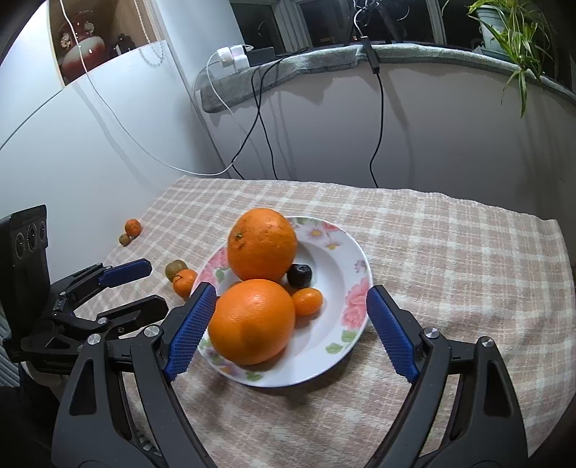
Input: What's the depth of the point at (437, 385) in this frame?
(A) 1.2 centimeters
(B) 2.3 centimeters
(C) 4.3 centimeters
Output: (C)
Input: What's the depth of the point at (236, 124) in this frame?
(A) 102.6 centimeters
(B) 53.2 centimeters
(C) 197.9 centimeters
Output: (B)
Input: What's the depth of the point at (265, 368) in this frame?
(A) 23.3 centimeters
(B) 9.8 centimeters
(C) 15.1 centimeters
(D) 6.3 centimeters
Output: (C)
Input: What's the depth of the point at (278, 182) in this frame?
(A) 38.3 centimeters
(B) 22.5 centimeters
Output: (A)
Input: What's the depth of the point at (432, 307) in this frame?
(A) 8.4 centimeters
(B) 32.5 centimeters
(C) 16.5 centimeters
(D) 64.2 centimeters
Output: (C)
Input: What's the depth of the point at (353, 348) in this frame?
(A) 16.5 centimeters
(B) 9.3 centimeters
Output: (A)
